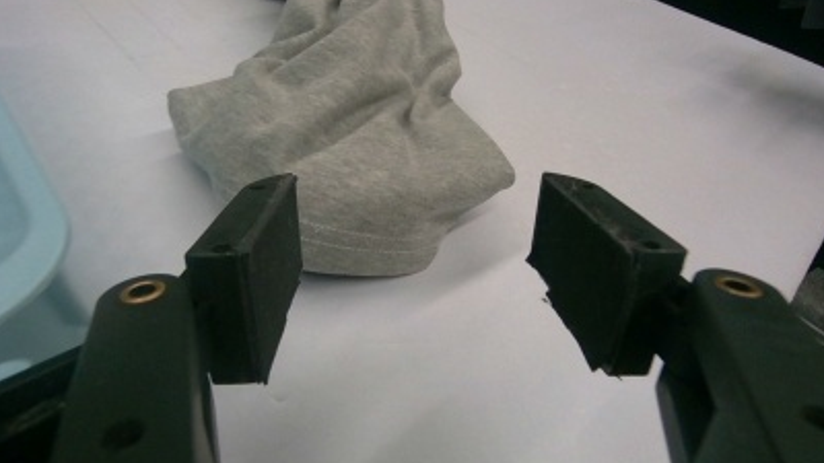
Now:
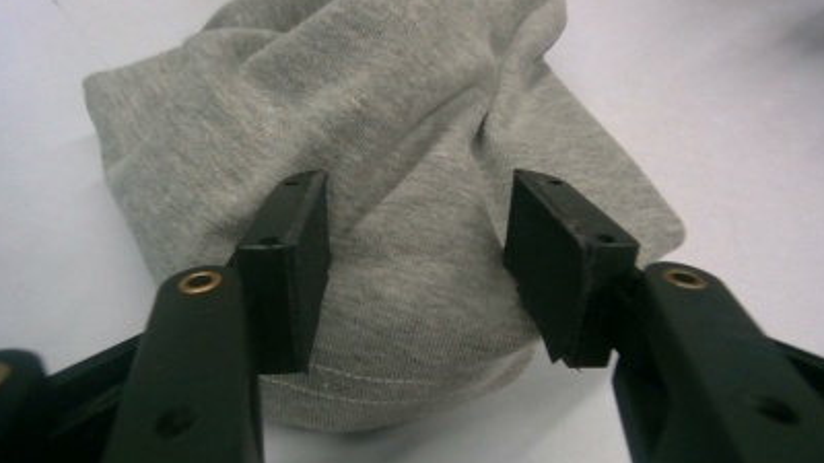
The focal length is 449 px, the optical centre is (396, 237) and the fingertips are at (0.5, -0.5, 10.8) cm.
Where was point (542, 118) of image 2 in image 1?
[445, 120]
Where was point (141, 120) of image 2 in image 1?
[203, 112]
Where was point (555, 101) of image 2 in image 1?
[453, 113]
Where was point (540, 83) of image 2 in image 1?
[445, 105]
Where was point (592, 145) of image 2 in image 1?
[471, 132]
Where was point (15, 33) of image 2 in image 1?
[103, 75]
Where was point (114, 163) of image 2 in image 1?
[186, 135]
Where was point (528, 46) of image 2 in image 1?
[436, 81]
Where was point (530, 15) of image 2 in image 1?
[436, 68]
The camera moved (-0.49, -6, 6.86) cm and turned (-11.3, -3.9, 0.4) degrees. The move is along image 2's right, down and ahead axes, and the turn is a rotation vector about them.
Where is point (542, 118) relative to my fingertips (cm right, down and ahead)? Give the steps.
Match in image 1: (445, 120)
Lens distortion: small
Without the rotation = (445, 120) rotated by (11.3, 3.9, -0.4) degrees = (480, 17)
Shift in y = 17 − 118 = -101 px
Pixels from centre = 17 − 237 = -220 px
Depth = (focal length × move down − pixels from centre × move ahead) / shift = (449 × (-6) − (-220) × 6.86) / (-101) = (-2694 − (-1509.2)) / (-101) = -1184.8 / (-101) = 11.7 cm
Right of the camera = (x − centre x) × depth / focal length = (542 − 396) × 11.7 / 449 = 3.8 cm
Down from the camera = (y − centre y) × depth / focal length = (118 − 237) × 11.7 / 449 = -3.1 cm
From the fingertips = (right, down, depth) − fingertips = (3.8, -3.1, 11.7) − (0.5, -0.5, 10.8) = (3.3, -2.6, 0.9) cm
Between the fingers? no
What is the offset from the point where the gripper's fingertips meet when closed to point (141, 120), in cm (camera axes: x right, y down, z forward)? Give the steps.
Match in image 1: (203, 112)
Lens distortion: small
Without the rotation = (203, 112) rotated by (11.3, 3.9, -0.4) degrees = (224, 16)
Shift in y = 16 − 120 = -104 px
Pixels from centre = 16 − 237 = -221 px
Depth = (focal length × move down − pixels from centre × move ahead) / shift = (449 × (-6) − (-221) × 6.86) / (-104) = (-2694 − (-1516.06)) / (-104) = -1177.94 / (-104) = 11.3 cm
Right of the camera = (x − centre x) × depth / focal length = (141 − 396) × 11.3 / 449 = -6.4 cm
Down from the camera = (y − centre y) × depth / focal length = (120 − 237) × 11.3 / 449 = -2.9 cm
From the fingertips = (right, down, depth) − fingertips = (-6.4, -2.9, 11.3) − (0.5, -0.5, 10.8) = (-6.9, -2.4, 0.5) cm
Between the fingers? no
